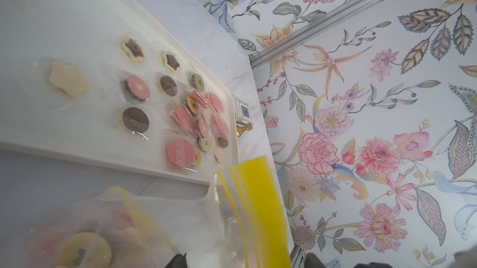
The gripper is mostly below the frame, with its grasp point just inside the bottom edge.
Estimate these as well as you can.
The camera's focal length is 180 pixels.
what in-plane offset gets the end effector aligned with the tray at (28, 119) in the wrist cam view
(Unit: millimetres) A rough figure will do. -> 177 mm left and 48 mm up.
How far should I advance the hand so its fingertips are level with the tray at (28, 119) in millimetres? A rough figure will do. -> Around 86 mm to go.
